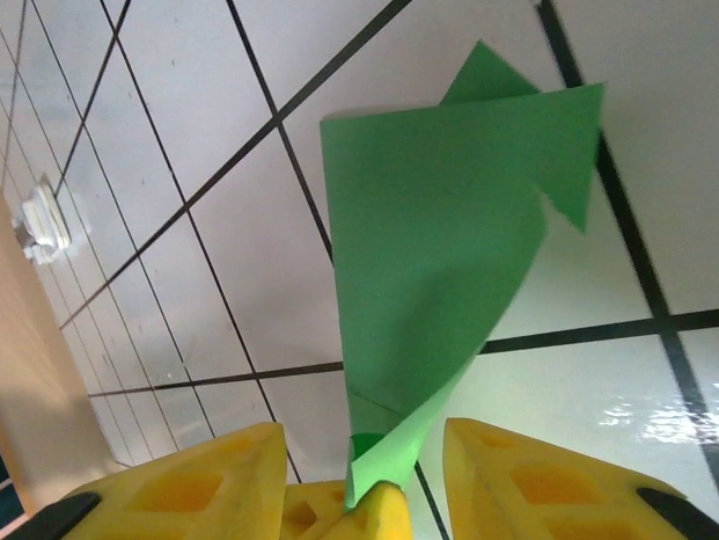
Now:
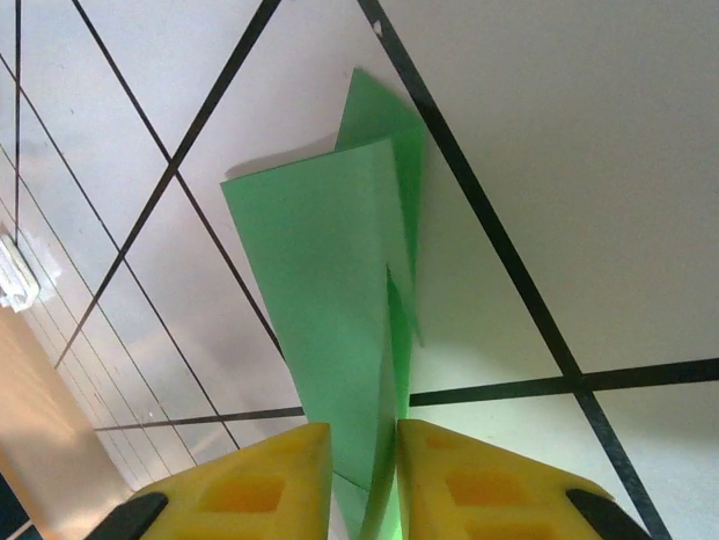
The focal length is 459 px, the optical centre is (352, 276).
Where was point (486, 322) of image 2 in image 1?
[584, 268]
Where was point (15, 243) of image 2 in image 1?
[55, 195]
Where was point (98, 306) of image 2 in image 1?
[140, 260]
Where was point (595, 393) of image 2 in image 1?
[681, 333]
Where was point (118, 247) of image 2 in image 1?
[185, 198]
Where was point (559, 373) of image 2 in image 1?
[648, 315]
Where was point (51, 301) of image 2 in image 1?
[79, 257]
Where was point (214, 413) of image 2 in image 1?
[250, 370]
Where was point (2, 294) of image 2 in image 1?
[30, 244]
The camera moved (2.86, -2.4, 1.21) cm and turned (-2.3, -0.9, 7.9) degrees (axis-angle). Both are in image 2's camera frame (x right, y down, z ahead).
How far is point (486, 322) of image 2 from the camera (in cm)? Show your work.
Match in image 1: (584, 268)
Lens distortion: small
Without the rotation = (584, 268) rotated by (2.3, 0.9, -7.9) degrees = (589, 217)
Parallax in y = 217 - 322 = -105 px
Pixels from centre = 217 - 276 = -59 px
Depth = (focal length * move down - pixels from centre * move ahead) / parallax = (459 * (-2.4) - (-59) * 1.21) / (-105) = (-1101.6 - (-71.39)) / (-105) = -1030.21 / (-105) = 9.8 cm
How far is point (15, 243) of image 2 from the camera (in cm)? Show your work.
Match in image 1: (55, 195)
Lens distortion: small
Without the rotation = (55, 195) rotated by (2.3, 0.9, -7.9) degrees = (54, 218)
Parallax in x = 54 - 15 = 39 px
Pixels from centre = 54 - 352 = -298 px
Depth = (focal length * move right - pixels from centre * move ahead) / parallax = (459 * 2.86 - (-298) * 1.21) / 39 = (1312.74 - (-360.58)) / 39 = 1673.32 / 39 = 42.9 cm
